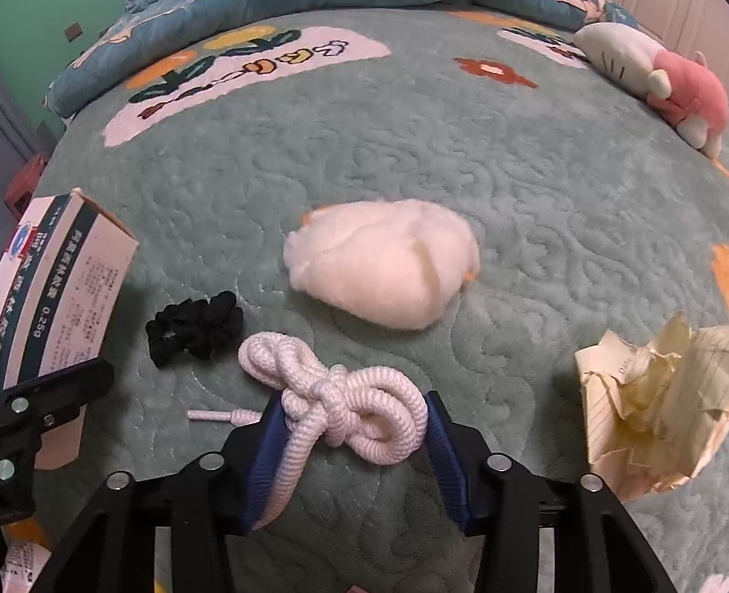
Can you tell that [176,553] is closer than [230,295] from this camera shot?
Yes

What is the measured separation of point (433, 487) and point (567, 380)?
2.85 inches

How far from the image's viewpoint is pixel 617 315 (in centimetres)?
13.0

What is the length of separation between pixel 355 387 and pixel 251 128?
204mm

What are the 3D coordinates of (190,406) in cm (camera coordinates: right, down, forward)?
(-7.5, 4.7, 12.1)

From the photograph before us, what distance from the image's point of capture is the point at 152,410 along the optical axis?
0.391ft

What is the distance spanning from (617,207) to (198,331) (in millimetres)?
253

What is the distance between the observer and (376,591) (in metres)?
0.086

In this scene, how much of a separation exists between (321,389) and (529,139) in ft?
0.739

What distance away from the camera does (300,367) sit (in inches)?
4.19

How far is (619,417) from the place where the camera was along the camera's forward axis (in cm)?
8.7

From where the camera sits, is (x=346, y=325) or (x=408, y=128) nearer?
(x=346, y=325)

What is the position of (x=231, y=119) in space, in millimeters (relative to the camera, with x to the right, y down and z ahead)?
(-104, -144, 219)

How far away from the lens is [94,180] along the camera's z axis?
20.0 cm

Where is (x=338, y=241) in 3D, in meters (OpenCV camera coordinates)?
(-0.010, -0.022, 0.130)

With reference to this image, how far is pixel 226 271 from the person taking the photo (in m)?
0.151

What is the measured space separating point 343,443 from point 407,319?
0.053 meters

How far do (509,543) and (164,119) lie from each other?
1.182 ft

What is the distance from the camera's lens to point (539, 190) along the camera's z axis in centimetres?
17.3

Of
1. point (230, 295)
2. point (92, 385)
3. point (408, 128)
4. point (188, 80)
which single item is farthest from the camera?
point (188, 80)

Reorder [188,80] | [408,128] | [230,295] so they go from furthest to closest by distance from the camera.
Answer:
[188,80] → [408,128] → [230,295]

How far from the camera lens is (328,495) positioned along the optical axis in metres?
0.106

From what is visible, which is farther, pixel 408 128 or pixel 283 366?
pixel 408 128
